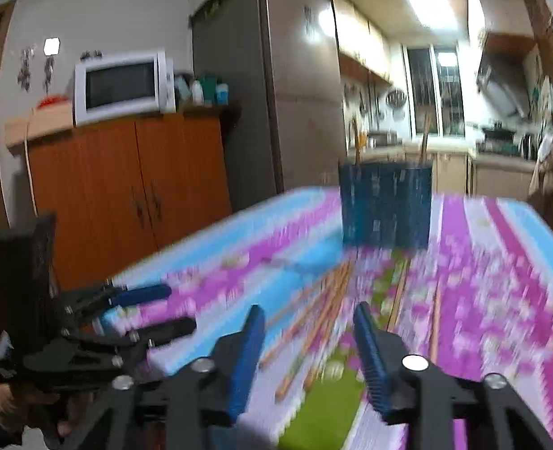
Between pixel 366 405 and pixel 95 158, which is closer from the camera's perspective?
pixel 366 405

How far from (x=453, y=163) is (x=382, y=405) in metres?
3.217

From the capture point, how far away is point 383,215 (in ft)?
1.275

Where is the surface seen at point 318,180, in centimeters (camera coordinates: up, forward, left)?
(21.4, 128.7, -19.8)

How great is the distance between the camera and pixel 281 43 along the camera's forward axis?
991 millimetres

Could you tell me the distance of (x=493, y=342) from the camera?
176 millimetres

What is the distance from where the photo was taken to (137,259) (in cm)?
90.1

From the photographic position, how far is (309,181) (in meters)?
1.237

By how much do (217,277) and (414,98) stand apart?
3.697m

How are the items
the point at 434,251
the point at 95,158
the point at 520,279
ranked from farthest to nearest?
the point at 95,158, the point at 434,251, the point at 520,279

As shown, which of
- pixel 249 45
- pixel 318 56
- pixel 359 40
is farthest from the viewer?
pixel 359 40

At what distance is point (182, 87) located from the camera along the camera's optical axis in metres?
0.999

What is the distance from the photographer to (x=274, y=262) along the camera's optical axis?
0.424 meters

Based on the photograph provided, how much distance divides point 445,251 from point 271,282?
0.272m

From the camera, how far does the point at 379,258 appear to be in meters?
0.383

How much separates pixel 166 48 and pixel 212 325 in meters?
1.505

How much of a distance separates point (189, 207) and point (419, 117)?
3294 mm

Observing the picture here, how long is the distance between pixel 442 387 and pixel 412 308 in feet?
0.759

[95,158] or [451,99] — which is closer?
[95,158]

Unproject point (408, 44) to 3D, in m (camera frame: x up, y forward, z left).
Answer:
(2.469, 2.775, -1.640)

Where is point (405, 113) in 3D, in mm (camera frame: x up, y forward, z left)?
(1487, 3079, -1617)

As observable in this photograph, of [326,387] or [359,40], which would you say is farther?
[359,40]

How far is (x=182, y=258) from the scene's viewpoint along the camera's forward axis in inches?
19.64
